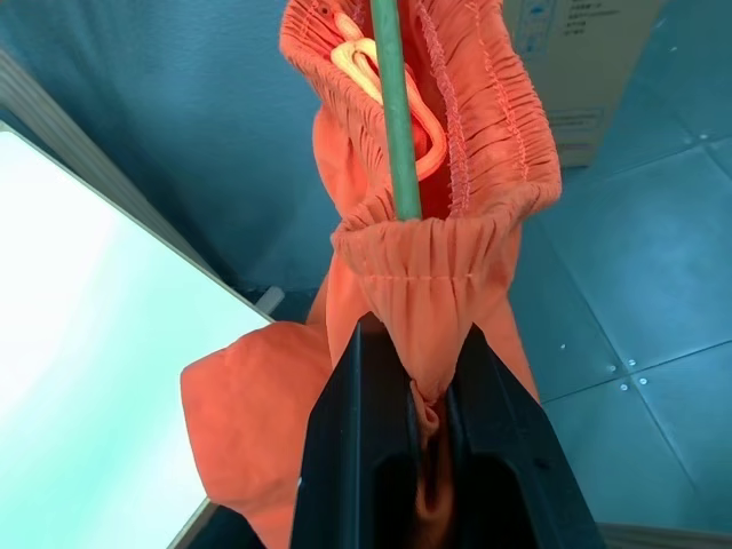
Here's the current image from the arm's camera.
Looking from the camera, how much further away is the surface at <496, 93> than the surface at <424, 229>?
I'd say 3.3 cm.
Of the surface at <487, 437> and the surface at <674, 439>, which has the smaller depth?
That's the surface at <487, 437>.
Looking at this photo, would you say the surface at <631, 382> is nearer to the camera than the surface at <482, 54>?
Nope.
Guess how far the surface at <328, 68> is from the lens.
I'd say 11.0 cm.
